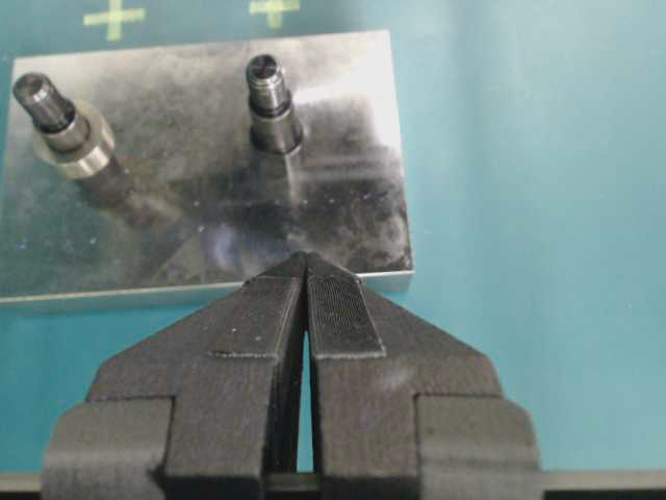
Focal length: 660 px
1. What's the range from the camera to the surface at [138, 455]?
2.9 inches
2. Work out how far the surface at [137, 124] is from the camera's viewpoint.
9.8 inches
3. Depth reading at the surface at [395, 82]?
10.9 inches
